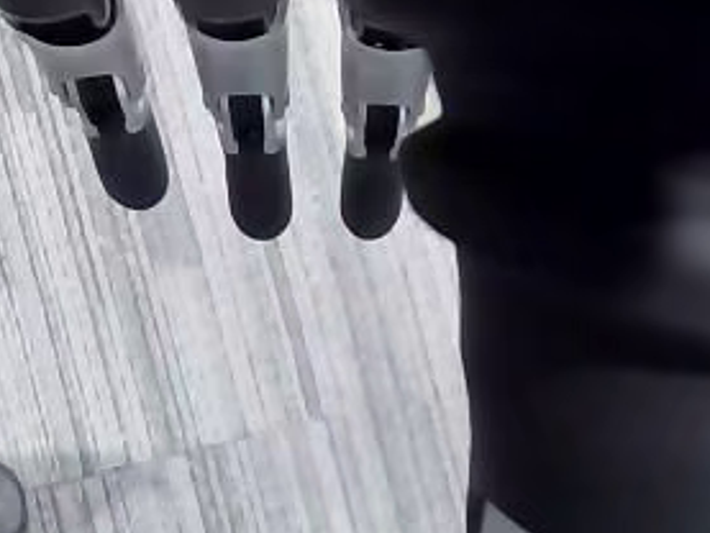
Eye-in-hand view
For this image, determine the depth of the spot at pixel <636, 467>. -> 6.3 centimeters
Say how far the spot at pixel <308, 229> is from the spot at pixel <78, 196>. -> 14.4 centimeters
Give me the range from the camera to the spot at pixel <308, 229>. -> 52.9 centimeters
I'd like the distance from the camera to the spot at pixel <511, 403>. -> 6.9 centimeters
